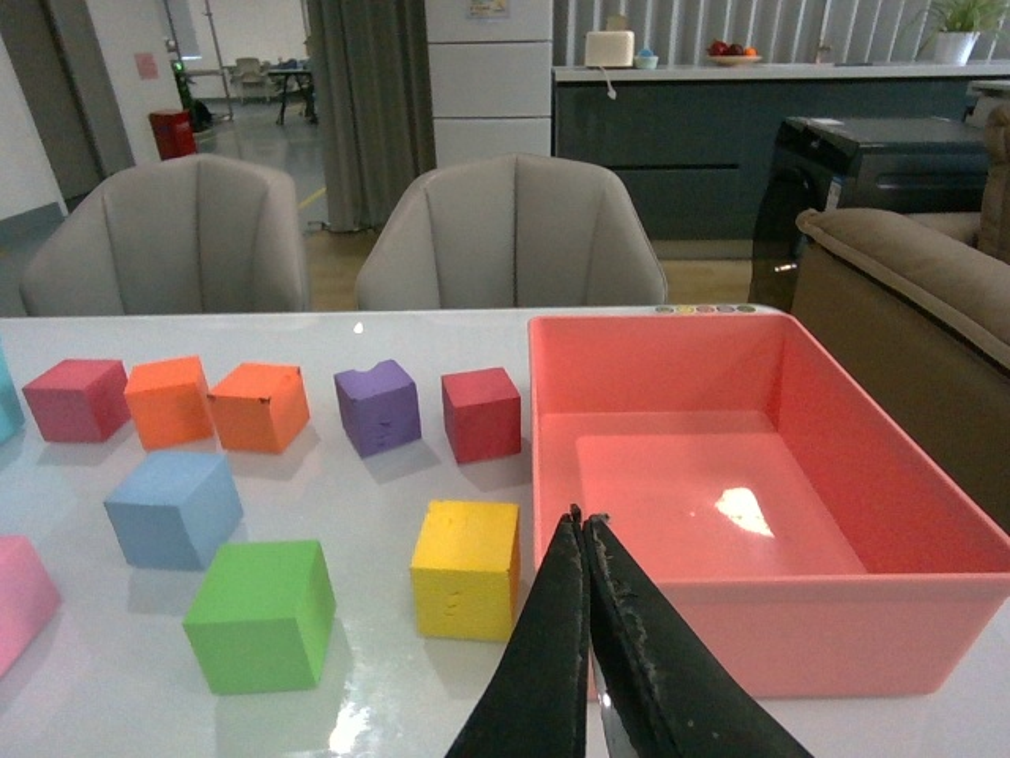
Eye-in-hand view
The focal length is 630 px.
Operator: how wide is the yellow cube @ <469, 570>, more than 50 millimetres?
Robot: yes
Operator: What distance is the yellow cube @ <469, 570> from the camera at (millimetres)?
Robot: 364 millimetres
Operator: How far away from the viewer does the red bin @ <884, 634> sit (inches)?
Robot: 12.7 inches
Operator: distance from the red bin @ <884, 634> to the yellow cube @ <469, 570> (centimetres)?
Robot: 22.2 centimetres
